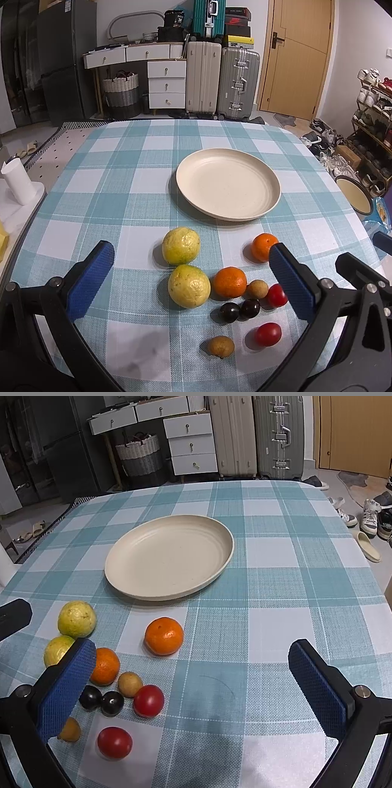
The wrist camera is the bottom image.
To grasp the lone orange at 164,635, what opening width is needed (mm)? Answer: around 40 mm
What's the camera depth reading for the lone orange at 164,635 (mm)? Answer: around 228 mm
